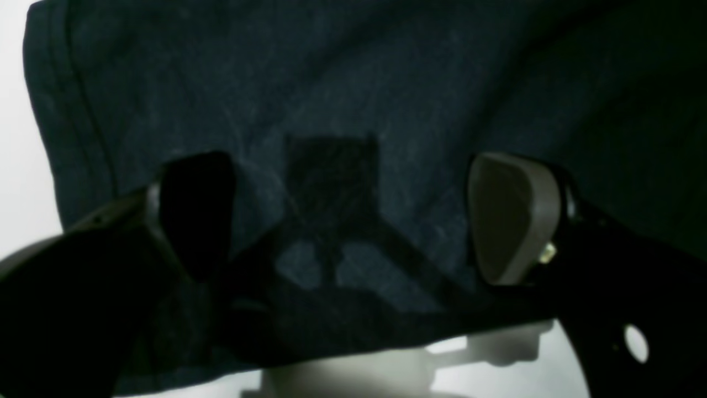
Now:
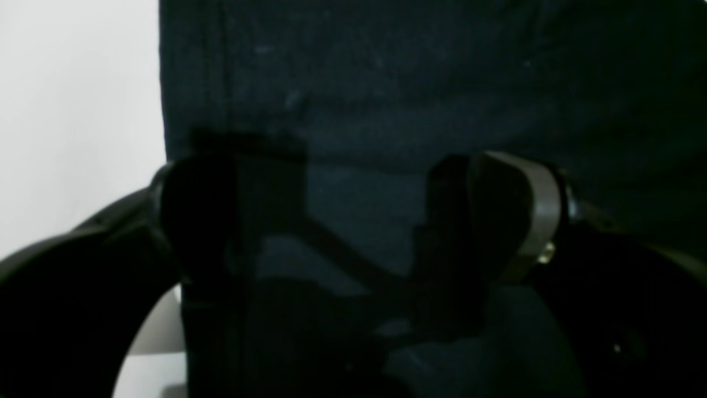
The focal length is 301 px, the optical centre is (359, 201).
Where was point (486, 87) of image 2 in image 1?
[349, 341]
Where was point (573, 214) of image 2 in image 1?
on the gripper
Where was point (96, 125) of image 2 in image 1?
out of view
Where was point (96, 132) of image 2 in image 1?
out of view
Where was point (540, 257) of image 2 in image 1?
on the gripper
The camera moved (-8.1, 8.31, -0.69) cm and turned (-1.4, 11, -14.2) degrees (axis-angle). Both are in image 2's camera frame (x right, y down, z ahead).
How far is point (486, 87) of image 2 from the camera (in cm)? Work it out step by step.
In image 1: (349, 341)
Lens distortion: small
Corrected for the turn = (349, 341) rotated by (1.4, -11, 14.2) degrees = (257, 323)
Shift in y = 323 − 87 = 236 px
Pixels from centre = 323 − 201 = 122 px
Depth = (focal length × move down − pixels from centre × move ahead) ÷ shift = (301 × 8.31 − 122 × (-0.69)) ÷ 236 = (2501.31 − (-84.18)) ÷ 236 = 2585.49 ÷ 236 = 11.0 cm
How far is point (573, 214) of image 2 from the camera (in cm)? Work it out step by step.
In image 1: it moves with the camera, so can't triangulate
Estimated depth ≈ 6.0 cm
